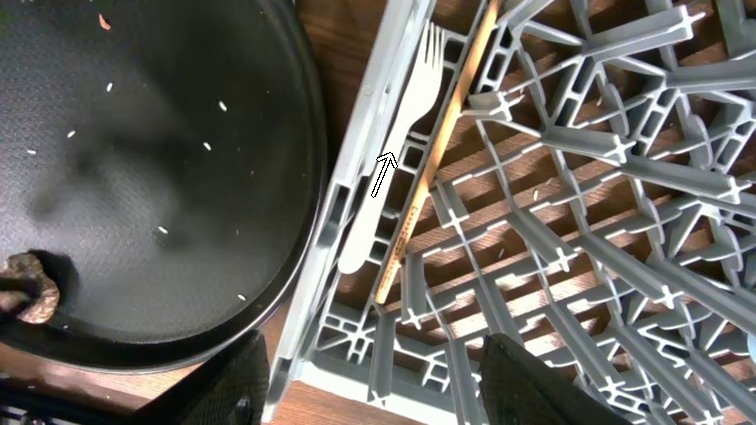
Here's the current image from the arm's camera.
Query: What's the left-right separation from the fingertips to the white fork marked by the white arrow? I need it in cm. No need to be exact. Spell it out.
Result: One centimetre to the right
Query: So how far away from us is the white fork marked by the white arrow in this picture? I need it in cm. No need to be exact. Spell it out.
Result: Twenty-four centimetres
